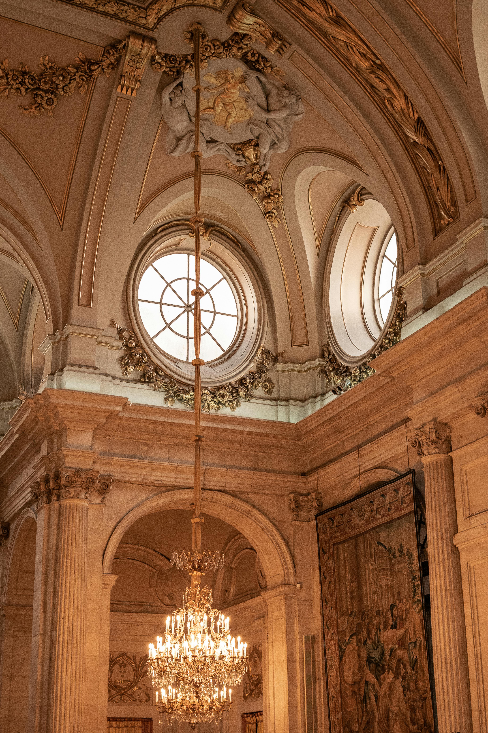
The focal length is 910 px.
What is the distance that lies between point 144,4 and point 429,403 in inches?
220

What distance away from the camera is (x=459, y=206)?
10.2 m

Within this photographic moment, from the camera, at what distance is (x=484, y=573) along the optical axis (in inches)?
359

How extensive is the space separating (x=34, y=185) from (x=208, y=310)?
347 centimetres

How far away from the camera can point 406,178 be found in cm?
1091

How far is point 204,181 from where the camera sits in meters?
13.0

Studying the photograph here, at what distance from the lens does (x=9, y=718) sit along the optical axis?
13094 millimetres

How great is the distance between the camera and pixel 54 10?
10.3 m

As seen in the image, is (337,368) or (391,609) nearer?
(391,609)

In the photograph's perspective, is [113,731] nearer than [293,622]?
No

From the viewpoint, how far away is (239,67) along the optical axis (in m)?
11.3

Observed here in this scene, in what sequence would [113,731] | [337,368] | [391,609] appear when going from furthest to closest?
1. [113,731]
2. [337,368]
3. [391,609]

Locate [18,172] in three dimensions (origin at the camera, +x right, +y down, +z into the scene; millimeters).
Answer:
(-2890, -2492, 11648)

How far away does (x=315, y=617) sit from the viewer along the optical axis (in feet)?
40.8

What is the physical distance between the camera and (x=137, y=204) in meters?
12.5

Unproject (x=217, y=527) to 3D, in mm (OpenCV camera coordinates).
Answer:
(-460, 2822, 15914)

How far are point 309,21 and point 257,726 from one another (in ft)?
35.0

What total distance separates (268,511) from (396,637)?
292cm

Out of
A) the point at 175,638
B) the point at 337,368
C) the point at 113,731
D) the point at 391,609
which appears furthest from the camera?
the point at 113,731

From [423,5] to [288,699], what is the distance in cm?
860

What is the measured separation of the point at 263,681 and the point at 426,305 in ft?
19.7

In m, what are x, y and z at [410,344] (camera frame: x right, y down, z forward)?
(1.87, -0.25, 10.15)
